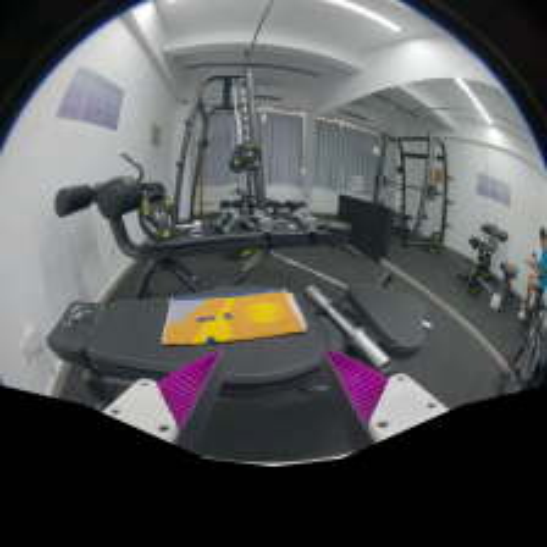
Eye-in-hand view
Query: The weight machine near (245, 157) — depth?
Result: 204 cm
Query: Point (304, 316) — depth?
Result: 59 cm
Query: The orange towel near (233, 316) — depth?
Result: 56 cm
